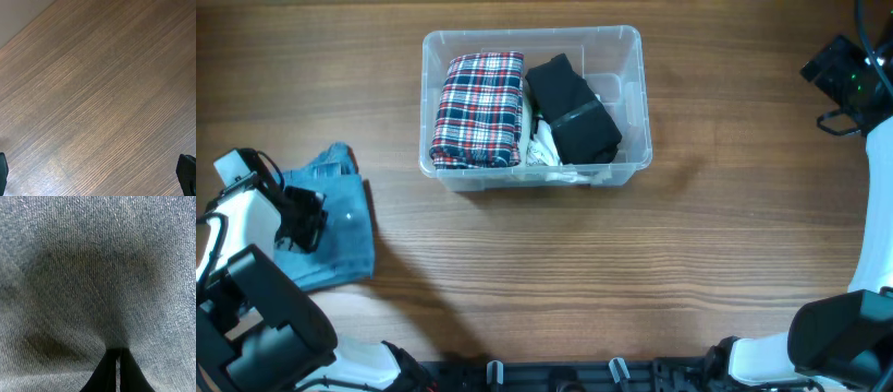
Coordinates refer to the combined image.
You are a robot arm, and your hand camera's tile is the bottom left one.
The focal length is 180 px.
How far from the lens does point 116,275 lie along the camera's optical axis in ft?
0.255

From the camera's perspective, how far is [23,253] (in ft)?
0.248

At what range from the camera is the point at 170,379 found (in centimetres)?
9.7

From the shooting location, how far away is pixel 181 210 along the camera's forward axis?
0.218 ft

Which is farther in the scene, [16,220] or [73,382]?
[73,382]

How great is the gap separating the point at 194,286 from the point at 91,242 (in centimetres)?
5.1

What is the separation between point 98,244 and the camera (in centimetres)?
7.3

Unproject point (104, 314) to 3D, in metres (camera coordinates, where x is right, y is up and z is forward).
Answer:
(0.003, -0.009, 0.083)

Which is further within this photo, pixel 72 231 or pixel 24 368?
pixel 24 368

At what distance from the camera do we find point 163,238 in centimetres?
7.1

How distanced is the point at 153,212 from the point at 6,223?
0.056m

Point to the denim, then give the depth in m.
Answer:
(119, 267), 0.076 m

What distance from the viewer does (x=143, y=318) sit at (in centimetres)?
8.3

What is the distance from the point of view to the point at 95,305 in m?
0.082

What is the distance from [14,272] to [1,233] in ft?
0.052

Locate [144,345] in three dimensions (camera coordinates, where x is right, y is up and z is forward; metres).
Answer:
(0.024, -0.026, 0.088)

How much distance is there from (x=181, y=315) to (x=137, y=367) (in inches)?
1.33
